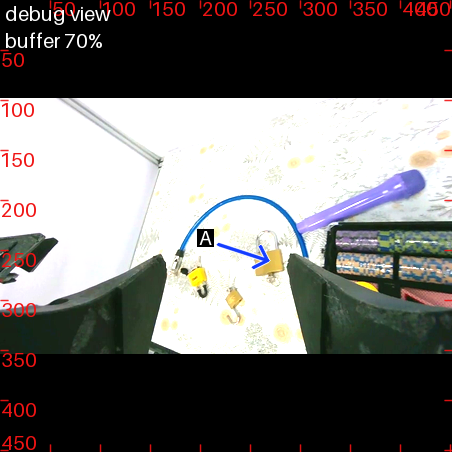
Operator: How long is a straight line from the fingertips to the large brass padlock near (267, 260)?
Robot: Around 393 mm, I'd say.
